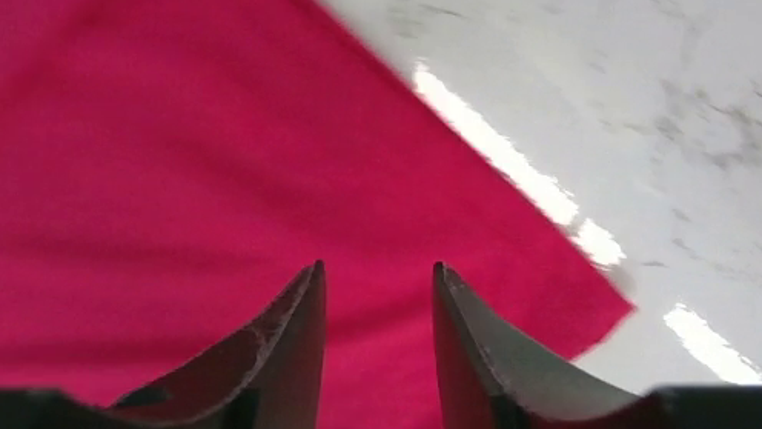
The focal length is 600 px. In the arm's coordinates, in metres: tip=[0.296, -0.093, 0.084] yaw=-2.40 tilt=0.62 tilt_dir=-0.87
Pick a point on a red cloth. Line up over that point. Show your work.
Red cloth: at (143, 131)
Spot straight below the gripper: (373, 209)
Error right in the picture: about -0.078 m
Error up in the picture: about 0.030 m
Picture right, in the arm's axes = (cos(yaw), sin(yaw)) = (cos(-2.40), sin(-2.40)) = (-0.737, -0.675)
Picture up, in the arm's axes = (-sin(yaw), cos(yaw)) = (0.675, -0.737)
Move = error right * picture right + error up * picture up = -0.078 * (-0.737, -0.675) + 0.030 * (0.675, -0.737) = (0.078, 0.031) m
Goal = tip + move = (0.296, -0.093) + (0.078, 0.031) = (0.374, -0.062) m
Distance to move = sqrt(0.078^2 + 0.031^2) = 0.084 m
Already lined up (within 0.02 m)? 0.084 >= 0.02, so no
